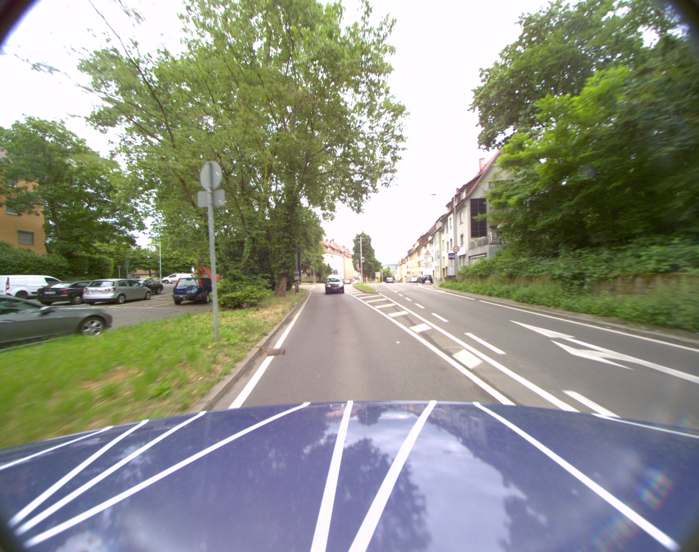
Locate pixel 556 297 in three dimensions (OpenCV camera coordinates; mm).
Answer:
(7779, 720, 9283)

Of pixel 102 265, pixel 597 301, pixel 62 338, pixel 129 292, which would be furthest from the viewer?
pixel 102 265

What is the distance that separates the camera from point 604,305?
24.8 feet

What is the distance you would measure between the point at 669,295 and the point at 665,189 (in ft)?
14.1

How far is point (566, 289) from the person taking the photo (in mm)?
9185

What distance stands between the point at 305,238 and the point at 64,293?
14591 mm

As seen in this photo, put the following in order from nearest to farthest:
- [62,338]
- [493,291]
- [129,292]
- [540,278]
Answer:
[62,338], [540,278], [493,291], [129,292]

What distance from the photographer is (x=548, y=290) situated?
9741 mm

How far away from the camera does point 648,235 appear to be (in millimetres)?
9103

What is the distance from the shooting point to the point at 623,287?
7628 mm

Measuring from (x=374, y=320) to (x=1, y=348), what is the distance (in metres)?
8.94

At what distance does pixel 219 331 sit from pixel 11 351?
3.97 m

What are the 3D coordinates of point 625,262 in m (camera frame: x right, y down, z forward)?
(8.87, -0.53, 7.92)

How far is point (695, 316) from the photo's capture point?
5078 millimetres

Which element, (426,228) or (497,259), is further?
(426,228)

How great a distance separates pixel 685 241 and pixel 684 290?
3.44 m

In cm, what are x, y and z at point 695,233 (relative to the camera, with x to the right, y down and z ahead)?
(1018, -134, 726)

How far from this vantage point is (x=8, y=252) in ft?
64.4

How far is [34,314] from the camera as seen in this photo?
5782 millimetres

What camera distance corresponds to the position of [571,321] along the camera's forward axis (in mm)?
7287

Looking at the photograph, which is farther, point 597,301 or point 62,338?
point 597,301

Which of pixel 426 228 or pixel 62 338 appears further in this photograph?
pixel 426 228

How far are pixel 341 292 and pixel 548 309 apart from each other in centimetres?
1429
